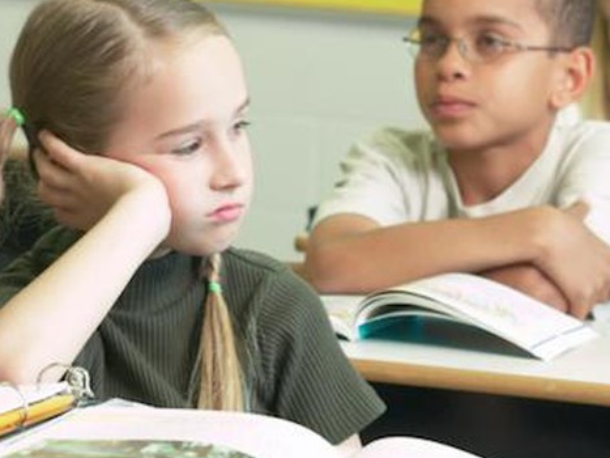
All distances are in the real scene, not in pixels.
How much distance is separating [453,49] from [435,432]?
855 millimetres

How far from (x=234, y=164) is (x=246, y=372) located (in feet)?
0.64

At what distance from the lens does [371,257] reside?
13.6ft

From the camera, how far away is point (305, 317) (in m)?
3.09

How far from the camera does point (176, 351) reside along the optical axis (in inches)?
119

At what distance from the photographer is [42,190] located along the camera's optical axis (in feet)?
10.2

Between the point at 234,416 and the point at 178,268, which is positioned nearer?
the point at 234,416

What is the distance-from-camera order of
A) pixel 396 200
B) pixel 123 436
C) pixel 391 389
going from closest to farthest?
pixel 123 436 → pixel 391 389 → pixel 396 200

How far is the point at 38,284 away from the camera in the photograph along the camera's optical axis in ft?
9.07

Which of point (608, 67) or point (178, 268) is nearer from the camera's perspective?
point (178, 268)

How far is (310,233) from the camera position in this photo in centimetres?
441

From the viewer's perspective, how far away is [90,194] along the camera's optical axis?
3.03 m

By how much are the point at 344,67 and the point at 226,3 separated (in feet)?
1.05

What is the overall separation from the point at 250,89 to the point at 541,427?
13.2 ft

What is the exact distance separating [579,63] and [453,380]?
1.16 meters

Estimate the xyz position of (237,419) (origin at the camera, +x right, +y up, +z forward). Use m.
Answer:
(-0.05, -0.13, 2.22)

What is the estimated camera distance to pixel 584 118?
5526mm

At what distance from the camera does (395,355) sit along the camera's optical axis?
3.58 meters

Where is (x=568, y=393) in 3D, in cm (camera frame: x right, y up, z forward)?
(27, -17, 337)

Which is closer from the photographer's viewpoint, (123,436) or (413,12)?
(123,436)

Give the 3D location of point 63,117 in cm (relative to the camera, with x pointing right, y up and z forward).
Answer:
(-23, 10, 311)

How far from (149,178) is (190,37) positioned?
7.5 inches

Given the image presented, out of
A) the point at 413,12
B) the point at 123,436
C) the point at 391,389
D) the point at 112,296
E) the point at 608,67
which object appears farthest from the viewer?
the point at 413,12
